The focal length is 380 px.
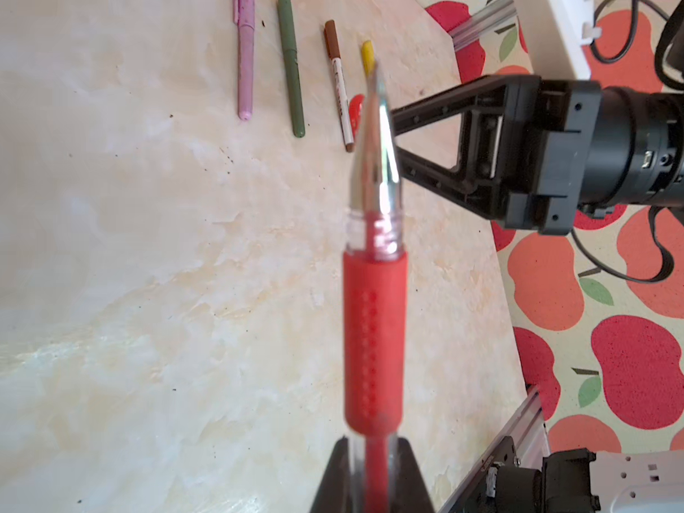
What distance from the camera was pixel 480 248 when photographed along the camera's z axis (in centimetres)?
67.5

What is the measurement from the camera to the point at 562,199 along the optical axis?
0.164 metres

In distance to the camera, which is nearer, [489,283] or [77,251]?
[77,251]

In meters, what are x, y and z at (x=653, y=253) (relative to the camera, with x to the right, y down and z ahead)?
(0.548, -0.004, 0.625)

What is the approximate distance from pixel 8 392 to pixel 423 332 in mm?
381

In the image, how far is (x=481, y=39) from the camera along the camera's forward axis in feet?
2.655

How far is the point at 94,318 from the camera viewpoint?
21.6 centimetres

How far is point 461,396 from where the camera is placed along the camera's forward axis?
51.1cm

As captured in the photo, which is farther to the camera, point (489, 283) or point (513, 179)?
point (489, 283)

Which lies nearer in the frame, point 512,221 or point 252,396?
point 512,221

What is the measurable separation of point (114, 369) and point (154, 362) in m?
0.021

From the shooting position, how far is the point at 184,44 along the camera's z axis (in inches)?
11.35

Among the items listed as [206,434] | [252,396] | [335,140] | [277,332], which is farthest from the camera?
[335,140]

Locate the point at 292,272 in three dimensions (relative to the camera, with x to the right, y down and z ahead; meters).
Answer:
(-0.041, 0.012, 0.326)

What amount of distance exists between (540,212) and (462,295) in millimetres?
424

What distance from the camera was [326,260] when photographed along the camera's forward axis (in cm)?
36.1

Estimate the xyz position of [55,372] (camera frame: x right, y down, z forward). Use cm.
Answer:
(-14.0, 5.3, 20.1)

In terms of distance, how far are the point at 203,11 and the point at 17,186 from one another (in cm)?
19.1

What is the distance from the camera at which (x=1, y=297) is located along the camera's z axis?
7.52 inches

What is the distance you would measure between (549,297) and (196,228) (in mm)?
705

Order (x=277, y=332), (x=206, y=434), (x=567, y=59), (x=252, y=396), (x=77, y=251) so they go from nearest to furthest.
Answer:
(x=567, y=59) < (x=77, y=251) < (x=206, y=434) < (x=252, y=396) < (x=277, y=332)

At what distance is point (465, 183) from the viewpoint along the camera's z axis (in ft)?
0.632

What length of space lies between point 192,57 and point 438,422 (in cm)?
43.1
